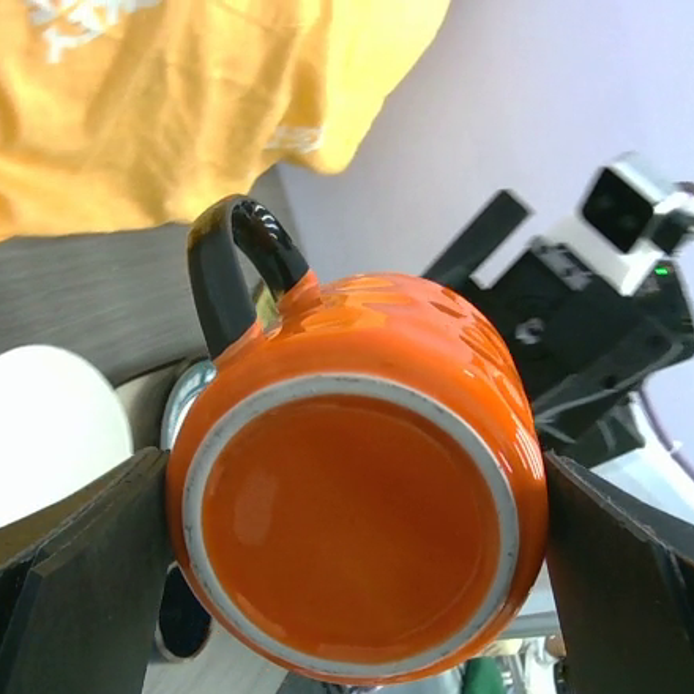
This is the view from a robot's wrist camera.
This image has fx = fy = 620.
* **estimated width of the orange mug (inches):** 2.8
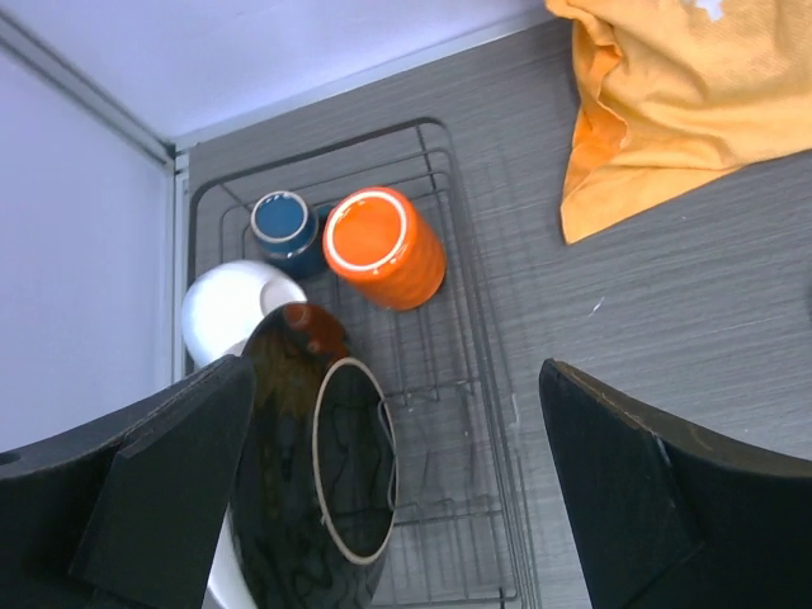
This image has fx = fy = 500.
* **estimated width of the dark blue cup (inches):** 2.4
